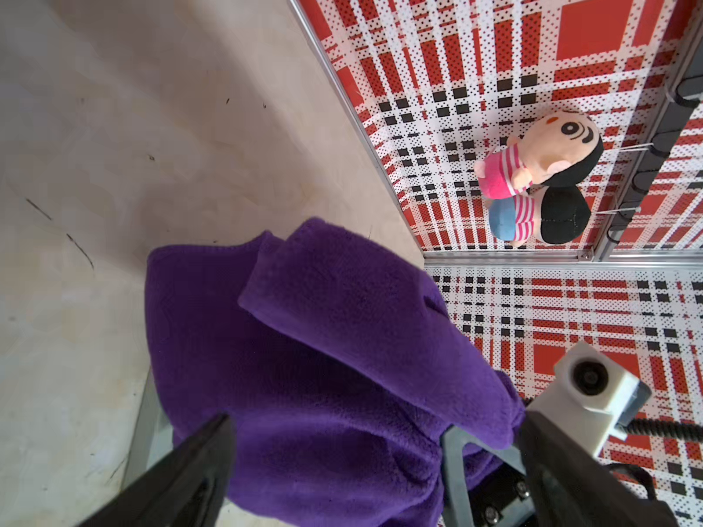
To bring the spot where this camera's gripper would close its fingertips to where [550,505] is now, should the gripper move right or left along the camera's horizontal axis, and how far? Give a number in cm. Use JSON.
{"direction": "right", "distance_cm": 4.7}

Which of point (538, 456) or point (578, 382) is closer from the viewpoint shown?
point (538, 456)

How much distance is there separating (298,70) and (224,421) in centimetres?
40.8

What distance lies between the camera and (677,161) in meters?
0.439

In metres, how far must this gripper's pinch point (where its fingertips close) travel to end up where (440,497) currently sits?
0.081

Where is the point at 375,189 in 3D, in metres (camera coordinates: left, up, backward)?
(-0.051, 0.143, -0.599)

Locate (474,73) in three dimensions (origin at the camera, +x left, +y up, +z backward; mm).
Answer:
(-190, 273, -437)

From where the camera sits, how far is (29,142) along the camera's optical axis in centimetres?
18.2

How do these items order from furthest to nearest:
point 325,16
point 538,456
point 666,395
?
point 666,395 → point 325,16 → point 538,456

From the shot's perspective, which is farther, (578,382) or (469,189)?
(469,189)

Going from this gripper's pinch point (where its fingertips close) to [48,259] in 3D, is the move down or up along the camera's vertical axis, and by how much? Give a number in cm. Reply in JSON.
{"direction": "up", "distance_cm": 5.2}

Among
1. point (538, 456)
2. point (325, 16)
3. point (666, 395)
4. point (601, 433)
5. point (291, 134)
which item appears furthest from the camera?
point (666, 395)

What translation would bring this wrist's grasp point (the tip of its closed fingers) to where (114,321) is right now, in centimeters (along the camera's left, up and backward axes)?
(17.0, 1.2, -12.2)

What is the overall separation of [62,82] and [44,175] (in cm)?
5.6

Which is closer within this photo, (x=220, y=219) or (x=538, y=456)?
(x=538, y=456)

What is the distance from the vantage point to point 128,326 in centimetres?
22.4

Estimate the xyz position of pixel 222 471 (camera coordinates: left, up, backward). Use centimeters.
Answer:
(3.8, -5.8, -9.1)

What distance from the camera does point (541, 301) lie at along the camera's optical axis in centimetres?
76.8

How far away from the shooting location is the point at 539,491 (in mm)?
81

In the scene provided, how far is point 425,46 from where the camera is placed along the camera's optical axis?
1.393ft

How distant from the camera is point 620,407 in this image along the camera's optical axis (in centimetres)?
16.2

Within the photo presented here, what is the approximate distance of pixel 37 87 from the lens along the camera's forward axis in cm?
18.4

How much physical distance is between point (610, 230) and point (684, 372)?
339mm

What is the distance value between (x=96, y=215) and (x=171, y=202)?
5.0cm

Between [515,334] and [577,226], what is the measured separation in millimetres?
356

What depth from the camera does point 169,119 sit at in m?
0.247

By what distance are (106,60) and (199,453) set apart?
25.3 centimetres
